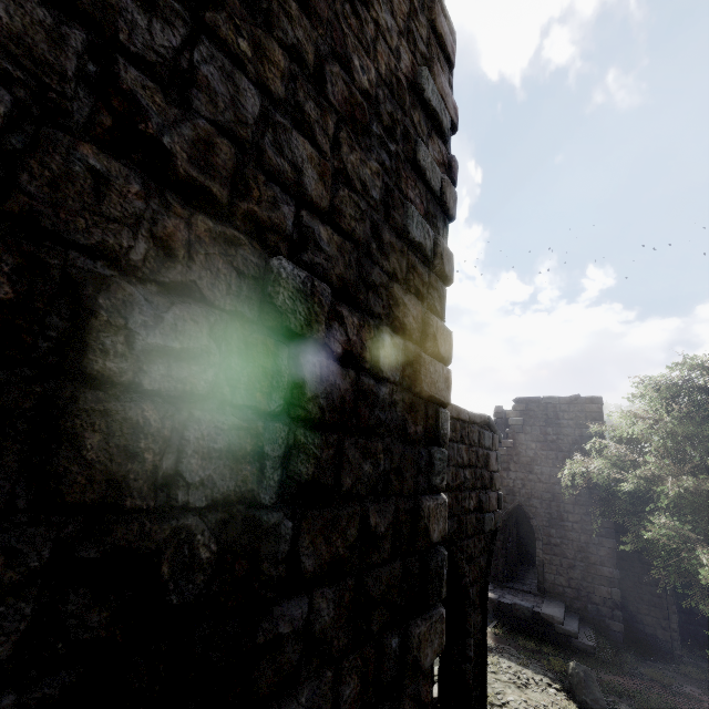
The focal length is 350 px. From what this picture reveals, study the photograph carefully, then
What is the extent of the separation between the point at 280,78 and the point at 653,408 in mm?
17067

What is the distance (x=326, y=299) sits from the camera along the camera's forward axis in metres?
2.03

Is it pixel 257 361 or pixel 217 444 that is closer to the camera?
pixel 217 444

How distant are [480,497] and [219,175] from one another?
735cm

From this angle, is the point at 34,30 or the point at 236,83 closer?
the point at 34,30

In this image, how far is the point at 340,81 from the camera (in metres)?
2.48

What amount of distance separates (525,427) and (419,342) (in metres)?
19.2

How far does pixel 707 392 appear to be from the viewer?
38.1 feet

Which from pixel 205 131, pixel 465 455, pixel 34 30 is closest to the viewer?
pixel 34 30

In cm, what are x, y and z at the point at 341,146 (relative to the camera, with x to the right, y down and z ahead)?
(-9, -142, 243)

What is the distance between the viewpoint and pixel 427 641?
2684 millimetres

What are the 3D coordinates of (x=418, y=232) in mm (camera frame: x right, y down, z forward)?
(573, -1101, 3189)

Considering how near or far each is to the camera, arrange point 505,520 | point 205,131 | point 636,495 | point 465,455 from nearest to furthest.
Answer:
point 205,131 < point 465,455 < point 636,495 < point 505,520

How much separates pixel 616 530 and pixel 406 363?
2083 cm

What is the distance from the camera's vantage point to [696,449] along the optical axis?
460 inches

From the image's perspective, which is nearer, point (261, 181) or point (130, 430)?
point (130, 430)

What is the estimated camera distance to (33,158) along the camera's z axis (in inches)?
43.3

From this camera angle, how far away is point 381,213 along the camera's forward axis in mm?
2785

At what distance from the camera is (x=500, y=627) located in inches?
599

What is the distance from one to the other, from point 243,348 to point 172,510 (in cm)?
71

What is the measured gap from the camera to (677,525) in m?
8.96

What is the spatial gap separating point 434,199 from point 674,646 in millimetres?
22410

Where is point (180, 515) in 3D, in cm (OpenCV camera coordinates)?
(-67, 62, 136)
